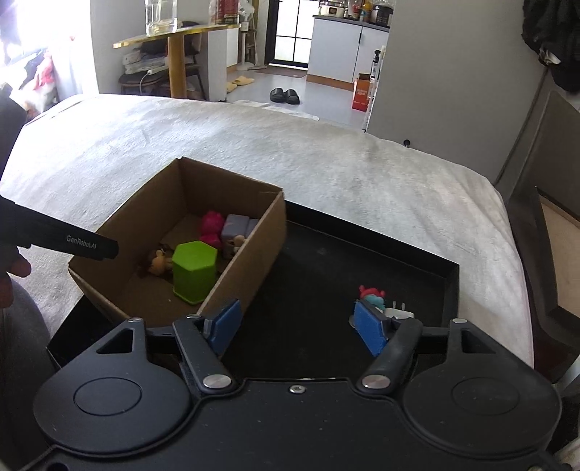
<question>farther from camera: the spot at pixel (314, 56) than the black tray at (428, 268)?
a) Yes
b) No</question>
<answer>a) Yes</answer>
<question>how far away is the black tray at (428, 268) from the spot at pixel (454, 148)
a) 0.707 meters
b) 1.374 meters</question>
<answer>b) 1.374 meters</answer>
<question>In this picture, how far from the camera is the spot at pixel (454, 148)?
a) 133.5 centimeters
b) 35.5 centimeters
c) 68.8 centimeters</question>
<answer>a) 133.5 centimeters</answer>
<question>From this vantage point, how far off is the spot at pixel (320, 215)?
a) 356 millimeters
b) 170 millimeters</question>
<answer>a) 356 millimeters</answer>
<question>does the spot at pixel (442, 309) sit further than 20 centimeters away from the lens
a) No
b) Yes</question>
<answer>b) Yes</answer>
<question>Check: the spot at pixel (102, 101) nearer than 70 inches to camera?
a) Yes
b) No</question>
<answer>a) Yes</answer>
